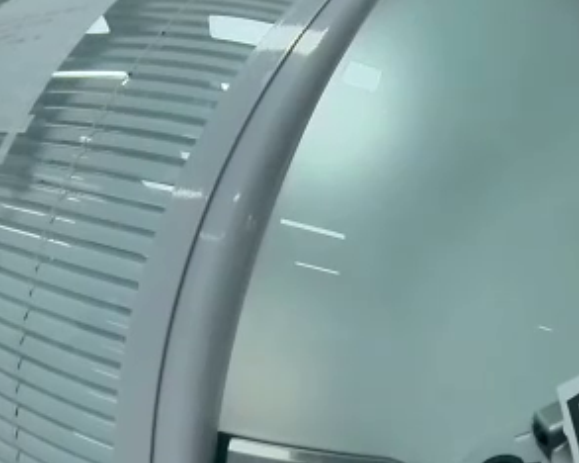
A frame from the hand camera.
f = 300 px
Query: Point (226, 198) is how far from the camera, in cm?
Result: 21.6 cm
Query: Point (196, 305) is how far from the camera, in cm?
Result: 19.3 cm
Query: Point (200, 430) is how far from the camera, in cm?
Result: 17.4 cm
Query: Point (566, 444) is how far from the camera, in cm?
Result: 9.7 cm
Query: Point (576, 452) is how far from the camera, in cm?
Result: 7.9 cm
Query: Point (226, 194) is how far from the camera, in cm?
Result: 21.7 cm
